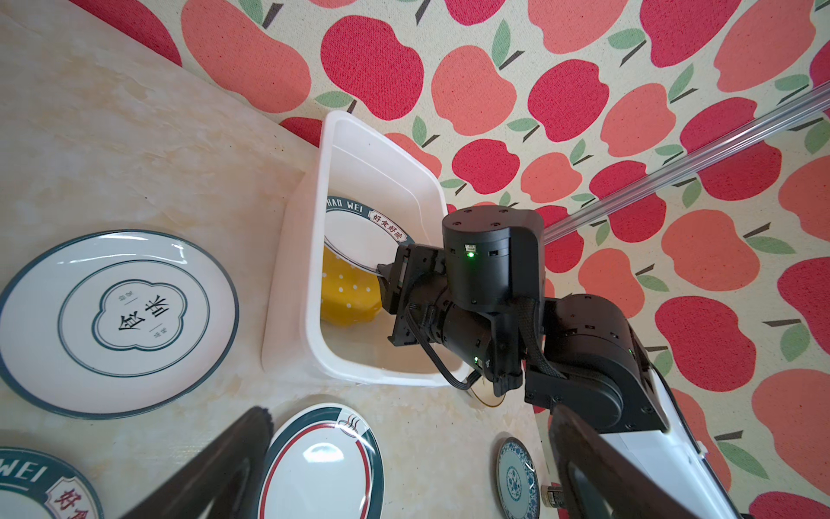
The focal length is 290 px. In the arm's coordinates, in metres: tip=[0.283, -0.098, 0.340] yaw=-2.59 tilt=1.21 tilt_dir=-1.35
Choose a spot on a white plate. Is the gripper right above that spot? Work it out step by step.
White plate: at (359, 234)
Where the gripper would land: (192, 462)
Offset right in the picture ≈ 0.111 m
Offset up in the picture ≈ 0.285 m
Picture right, in the arm's axes = (cos(yaw), sin(yaw)) = (cos(-2.59), sin(-2.59)) = (-0.852, -0.524)
Picture up, in the arm's axes = (-sin(yaw), cos(yaw)) = (0.524, -0.852)
Move = offset right × picture right + offset up × picture up = 0.111 × (-0.852, -0.524) + 0.285 × (0.524, -0.852) = (0.055, -0.301) m
New position = tip + move = (0.283, -0.098) + (0.055, -0.301) = (0.338, -0.399) m
Length of the move = √(0.055² + (-0.301)²) = 0.306 m
Lined up (within 0.02 m)? 0.306 ≥ 0.02, so no
